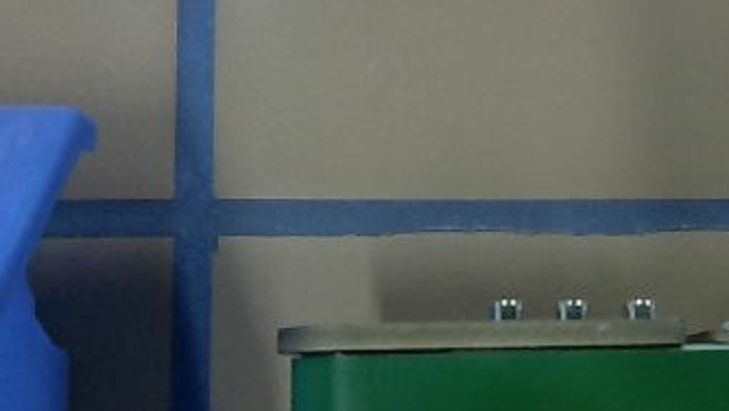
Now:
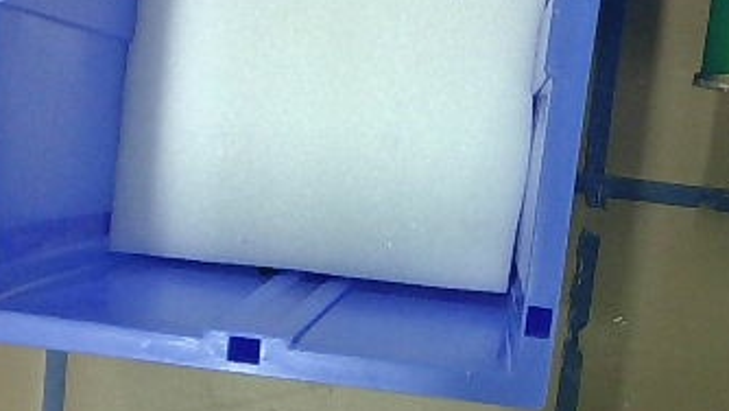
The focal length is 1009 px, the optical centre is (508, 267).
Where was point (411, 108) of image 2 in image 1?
out of view
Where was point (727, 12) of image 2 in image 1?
out of view
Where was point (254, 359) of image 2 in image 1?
out of view
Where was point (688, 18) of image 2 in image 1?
out of view
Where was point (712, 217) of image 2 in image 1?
out of view
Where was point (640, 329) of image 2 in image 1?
out of view
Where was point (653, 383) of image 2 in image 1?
out of view
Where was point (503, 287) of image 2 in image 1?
out of view
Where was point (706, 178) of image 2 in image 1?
out of view
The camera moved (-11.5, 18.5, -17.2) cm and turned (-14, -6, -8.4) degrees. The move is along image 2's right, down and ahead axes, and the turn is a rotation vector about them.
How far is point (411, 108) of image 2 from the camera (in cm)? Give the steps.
In image 1: out of view, so can't triangulate
Depth by eye: about 42.6 cm
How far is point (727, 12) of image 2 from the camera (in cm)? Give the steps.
In image 1: out of view, so can't triangulate
Depth by eye: about 38.7 cm
